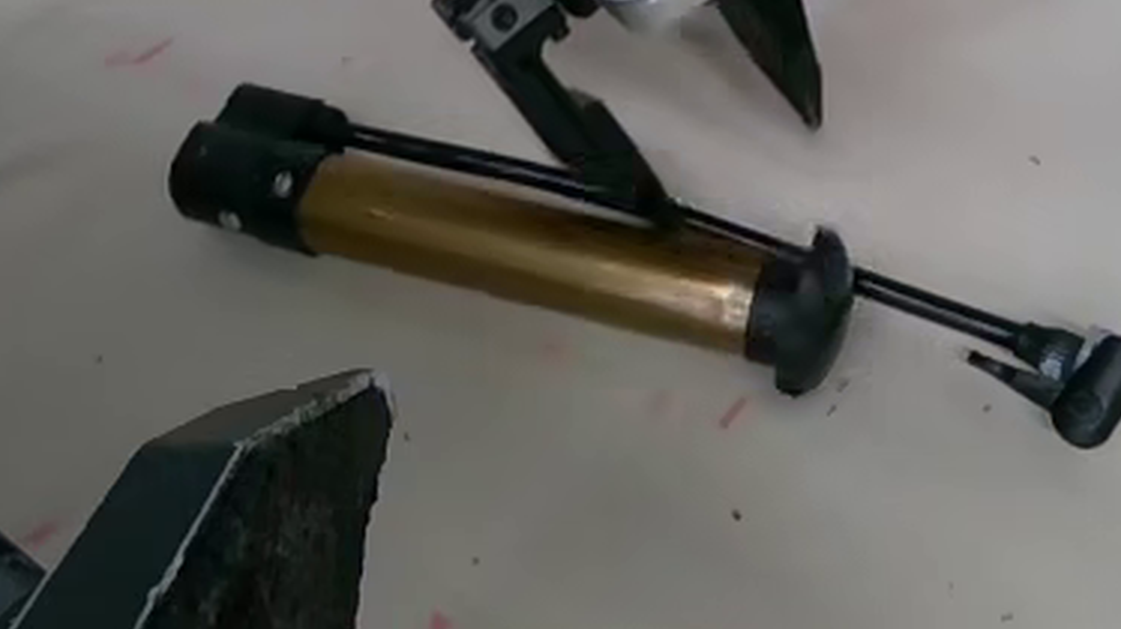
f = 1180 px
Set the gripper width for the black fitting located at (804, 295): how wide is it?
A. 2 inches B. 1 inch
B
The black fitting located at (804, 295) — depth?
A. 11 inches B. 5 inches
A
